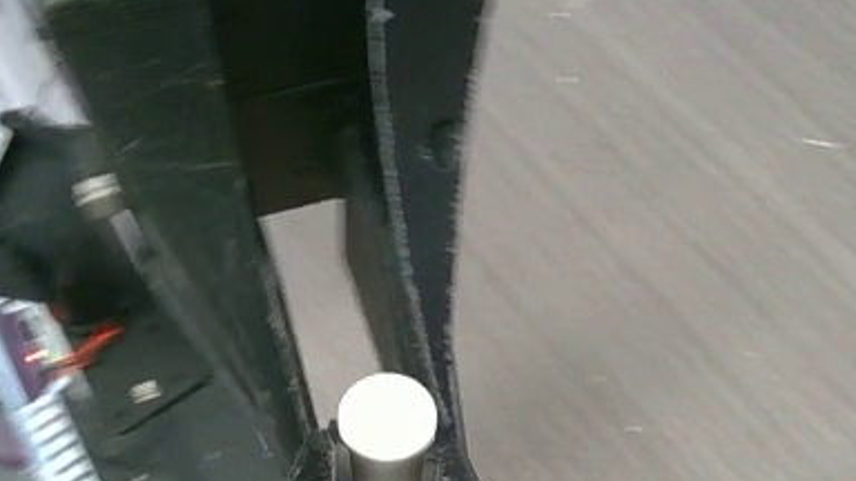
Tell me the distance from the viewpoint to the white cap. (Unit: inches)
Answer:
about 5.3 inches
